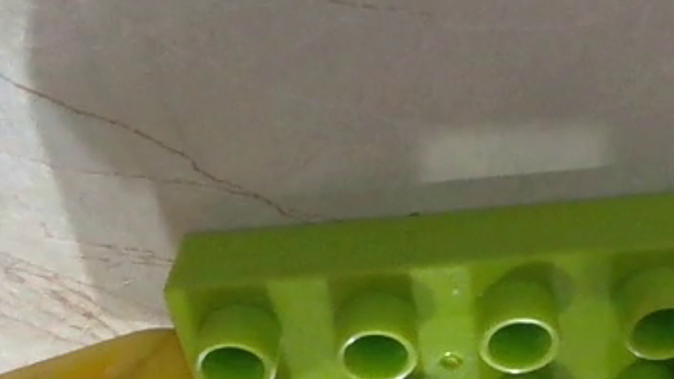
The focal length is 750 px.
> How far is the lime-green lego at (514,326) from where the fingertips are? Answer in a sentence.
The distance separating the lime-green lego at (514,326) from the fingertips is 1.1 centimeters.
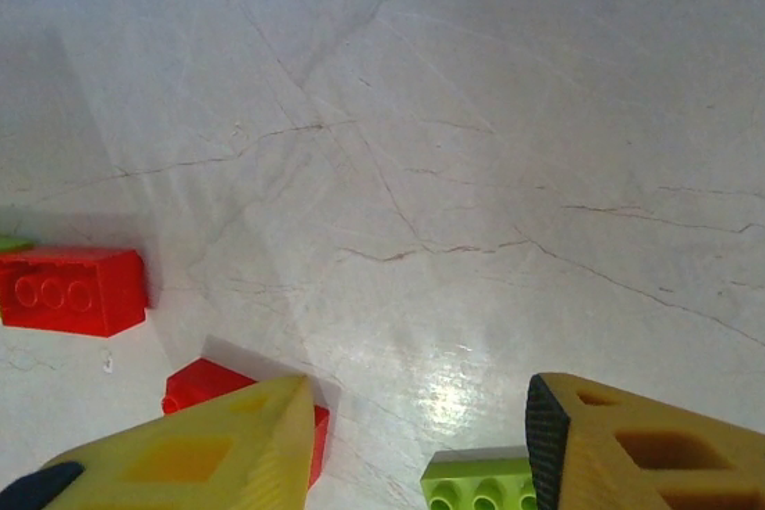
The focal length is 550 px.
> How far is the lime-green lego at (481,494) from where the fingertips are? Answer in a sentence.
The distance separating the lime-green lego at (481,494) from the fingertips is 11.1 centimeters.
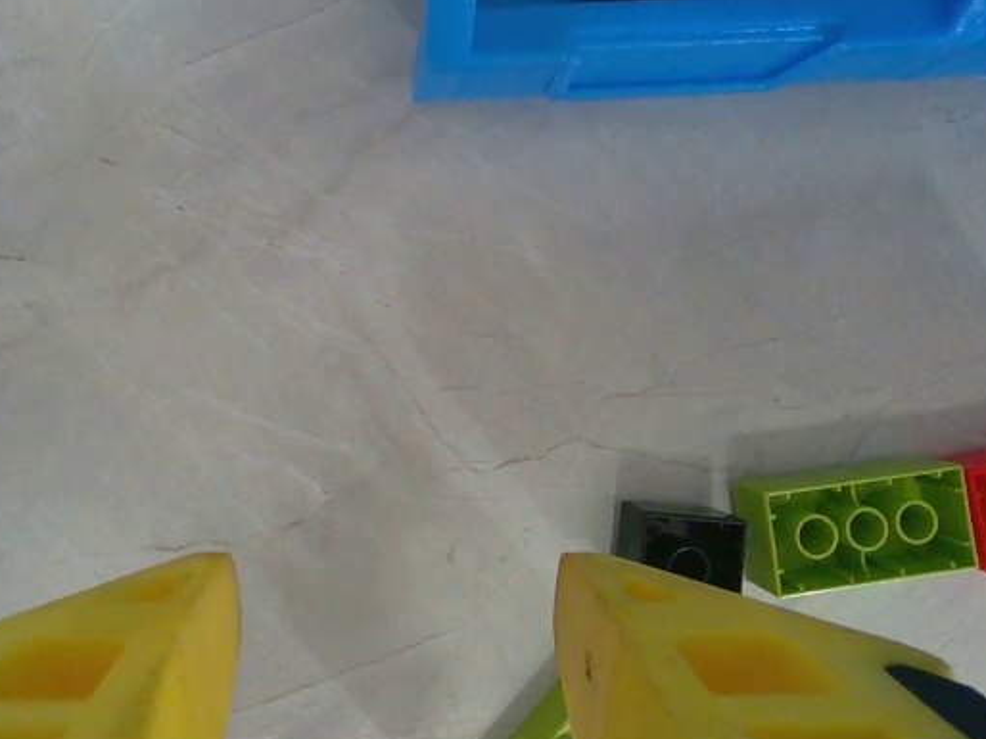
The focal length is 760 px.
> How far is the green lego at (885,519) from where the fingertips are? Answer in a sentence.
The distance separating the green lego at (885,519) from the fingertips is 20.7 centimeters.
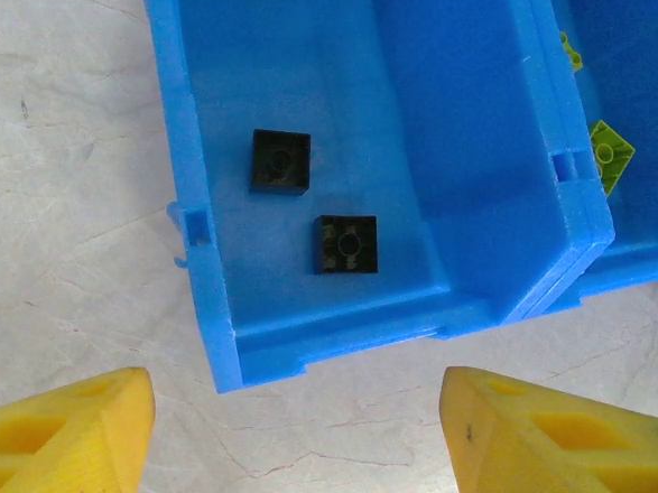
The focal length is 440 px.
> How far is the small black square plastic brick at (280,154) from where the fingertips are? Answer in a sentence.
The distance separating the small black square plastic brick at (280,154) from the fingertips is 17.0 centimeters.
